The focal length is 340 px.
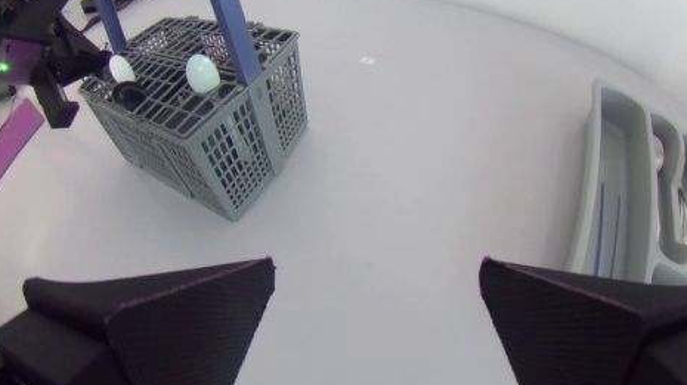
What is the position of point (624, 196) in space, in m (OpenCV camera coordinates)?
(0.322, 0.008, 0.289)

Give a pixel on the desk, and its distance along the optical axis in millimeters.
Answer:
(409,154), 343 millimeters

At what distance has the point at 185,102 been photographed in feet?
0.761

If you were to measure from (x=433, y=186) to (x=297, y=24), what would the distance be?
383 mm

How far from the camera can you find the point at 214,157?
24.0 cm

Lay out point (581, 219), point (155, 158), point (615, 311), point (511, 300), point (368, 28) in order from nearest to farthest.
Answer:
point (615, 311), point (511, 300), point (581, 219), point (155, 158), point (368, 28)

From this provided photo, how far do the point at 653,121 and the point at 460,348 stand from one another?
15.40 inches

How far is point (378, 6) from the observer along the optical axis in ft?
1.785

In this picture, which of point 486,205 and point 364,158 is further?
point 364,158

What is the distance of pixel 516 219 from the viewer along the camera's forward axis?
11.44 inches

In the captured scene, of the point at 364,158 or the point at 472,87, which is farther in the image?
the point at 472,87

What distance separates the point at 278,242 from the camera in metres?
0.295

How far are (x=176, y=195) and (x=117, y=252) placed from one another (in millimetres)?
94

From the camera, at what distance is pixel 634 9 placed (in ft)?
1.214

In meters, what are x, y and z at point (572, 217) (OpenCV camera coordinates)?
(0.231, 0.028, 0.284)

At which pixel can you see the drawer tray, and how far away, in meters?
(605, 167), 0.316 meters

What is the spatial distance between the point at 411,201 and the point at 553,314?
25.3 centimetres

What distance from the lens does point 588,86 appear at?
1.329ft

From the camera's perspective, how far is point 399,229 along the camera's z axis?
0.967 feet
